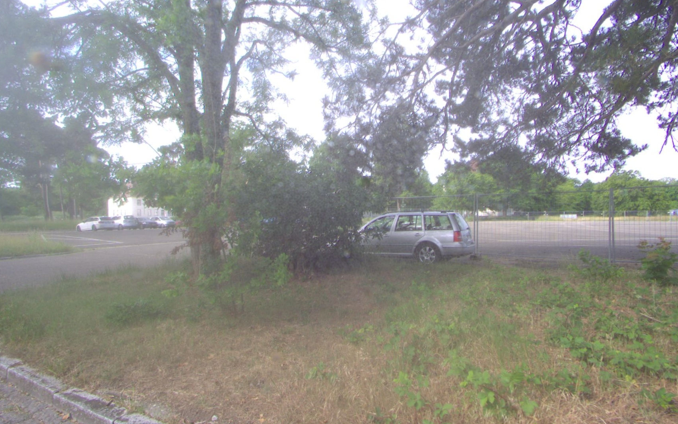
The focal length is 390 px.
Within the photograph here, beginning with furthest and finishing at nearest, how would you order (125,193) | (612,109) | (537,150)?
(537,150) → (612,109) → (125,193)

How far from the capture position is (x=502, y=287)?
222 inches

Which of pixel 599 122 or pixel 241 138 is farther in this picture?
pixel 241 138

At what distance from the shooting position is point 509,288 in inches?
242

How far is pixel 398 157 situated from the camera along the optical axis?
814 centimetres

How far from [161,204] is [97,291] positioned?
3408 mm

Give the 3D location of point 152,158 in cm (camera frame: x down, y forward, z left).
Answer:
(-55, 410, 197)

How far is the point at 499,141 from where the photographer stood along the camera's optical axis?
12.0m

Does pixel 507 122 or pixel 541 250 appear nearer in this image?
pixel 507 122

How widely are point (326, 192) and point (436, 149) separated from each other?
8.21ft

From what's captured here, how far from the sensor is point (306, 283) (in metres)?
7.65

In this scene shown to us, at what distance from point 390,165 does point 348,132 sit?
81.9 inches

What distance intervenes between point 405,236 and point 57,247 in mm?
14743

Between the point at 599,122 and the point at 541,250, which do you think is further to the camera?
the point at 541,250

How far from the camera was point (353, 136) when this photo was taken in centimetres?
765

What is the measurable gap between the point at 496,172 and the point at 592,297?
667 cm

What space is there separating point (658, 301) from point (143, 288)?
25.5 ft

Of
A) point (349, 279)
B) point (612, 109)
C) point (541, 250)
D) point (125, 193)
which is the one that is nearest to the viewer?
point (125, 193)

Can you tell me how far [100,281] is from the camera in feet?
24.1

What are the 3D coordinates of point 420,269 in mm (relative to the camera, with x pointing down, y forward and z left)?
(1293, 9141, -1919)

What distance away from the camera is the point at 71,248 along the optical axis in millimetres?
16862

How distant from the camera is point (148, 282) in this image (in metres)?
7.40

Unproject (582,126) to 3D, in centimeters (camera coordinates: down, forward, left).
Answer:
(-216, 1037, -643)
